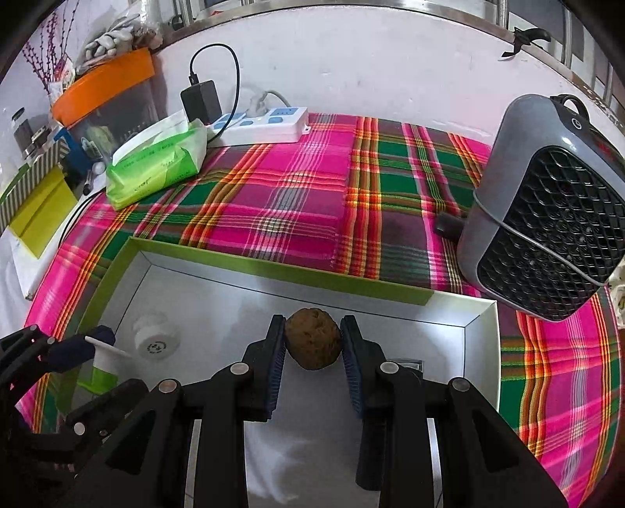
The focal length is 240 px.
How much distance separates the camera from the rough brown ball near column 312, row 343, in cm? The camera is 10.3 centimeters from the rough brown ball near column 312, row 343.
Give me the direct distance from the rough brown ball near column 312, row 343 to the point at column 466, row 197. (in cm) Looks like 20.9 centimeters.
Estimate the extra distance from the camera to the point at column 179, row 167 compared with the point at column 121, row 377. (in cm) About 9.8 centimeters.
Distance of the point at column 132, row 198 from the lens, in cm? 21.5 centimeters from the camera.
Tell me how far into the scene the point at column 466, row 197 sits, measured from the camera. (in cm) Depth: 19.9 centimeters.
